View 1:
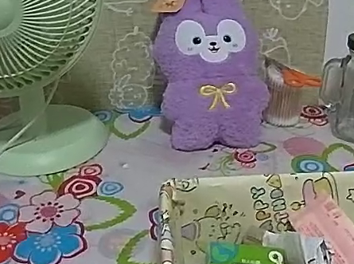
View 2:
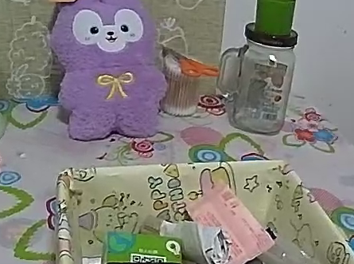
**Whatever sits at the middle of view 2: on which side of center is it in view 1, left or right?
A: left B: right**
B

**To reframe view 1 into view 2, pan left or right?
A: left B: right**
B

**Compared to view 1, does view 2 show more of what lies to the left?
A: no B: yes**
A

